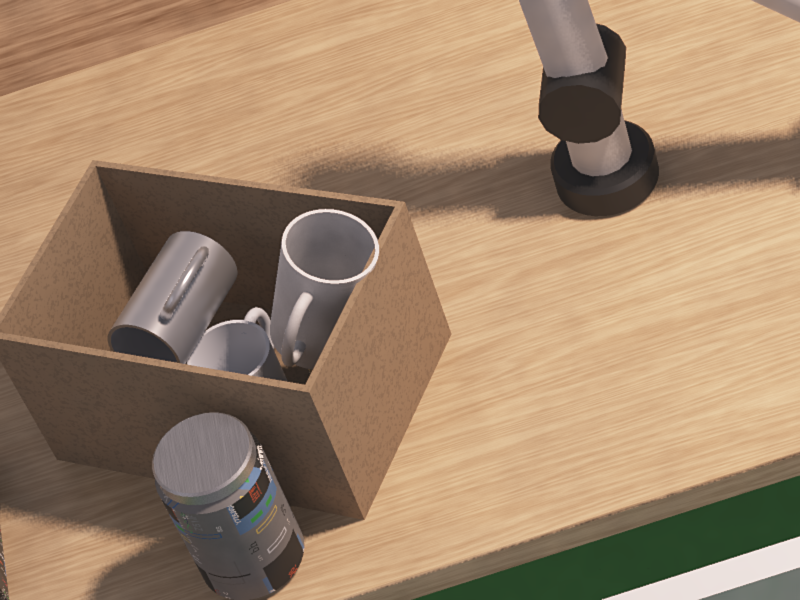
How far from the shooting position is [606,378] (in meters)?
2.037

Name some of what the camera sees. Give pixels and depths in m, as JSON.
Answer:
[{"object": "jar", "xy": [227, 506], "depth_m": 1.881}]

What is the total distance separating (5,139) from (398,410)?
60.4 cm

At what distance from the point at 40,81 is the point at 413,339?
0.617m

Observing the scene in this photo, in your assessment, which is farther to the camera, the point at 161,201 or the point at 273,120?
the point at 273,120

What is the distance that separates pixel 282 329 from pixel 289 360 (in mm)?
47

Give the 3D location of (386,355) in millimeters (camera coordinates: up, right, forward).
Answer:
(-45, -11, 1996)

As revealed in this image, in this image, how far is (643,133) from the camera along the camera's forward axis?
85.13 inches

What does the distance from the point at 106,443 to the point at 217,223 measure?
0.693 ft

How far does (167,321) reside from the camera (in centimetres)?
199.3

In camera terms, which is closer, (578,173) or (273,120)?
(578,173)

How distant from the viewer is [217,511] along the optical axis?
6.173 feet

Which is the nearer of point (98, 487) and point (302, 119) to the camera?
point (98, 487)

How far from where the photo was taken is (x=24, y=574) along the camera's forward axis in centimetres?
205.1

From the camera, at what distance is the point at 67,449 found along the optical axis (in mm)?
2104

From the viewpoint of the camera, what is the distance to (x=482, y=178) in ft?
7.297

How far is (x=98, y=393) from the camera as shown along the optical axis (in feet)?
6.581

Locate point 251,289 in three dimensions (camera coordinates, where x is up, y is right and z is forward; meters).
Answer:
(0.009, -0.132, 2.164)
